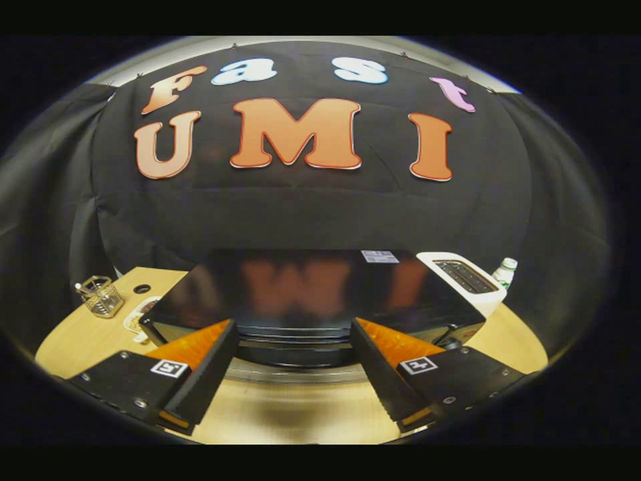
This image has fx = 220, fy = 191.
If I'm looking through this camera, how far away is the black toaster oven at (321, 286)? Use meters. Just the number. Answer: 0.26
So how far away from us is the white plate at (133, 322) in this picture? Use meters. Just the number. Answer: 0.35
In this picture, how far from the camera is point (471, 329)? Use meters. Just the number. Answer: 0.19
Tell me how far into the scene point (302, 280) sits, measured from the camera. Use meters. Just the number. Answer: 0.27
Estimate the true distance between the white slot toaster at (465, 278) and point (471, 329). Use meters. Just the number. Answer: 0.21
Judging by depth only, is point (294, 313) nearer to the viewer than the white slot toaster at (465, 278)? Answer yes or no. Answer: yes
